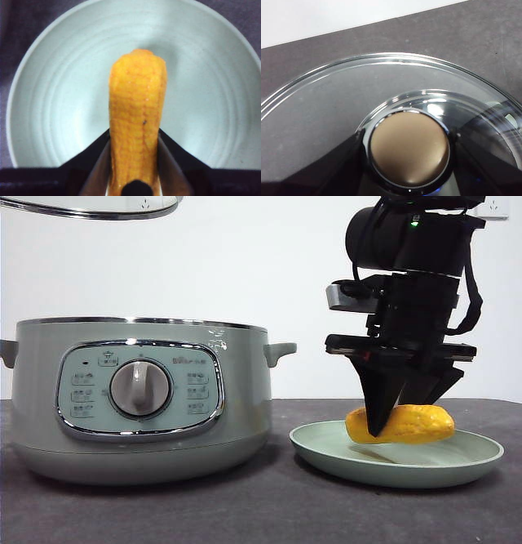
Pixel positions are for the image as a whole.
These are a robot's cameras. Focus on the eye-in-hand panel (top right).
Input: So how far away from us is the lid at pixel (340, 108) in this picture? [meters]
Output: 0.185 m
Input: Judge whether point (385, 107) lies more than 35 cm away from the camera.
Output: No
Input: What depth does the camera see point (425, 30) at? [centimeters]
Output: 75.3 cm
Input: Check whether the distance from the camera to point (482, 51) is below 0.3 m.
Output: No
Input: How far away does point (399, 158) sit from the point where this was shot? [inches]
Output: 4.1 in
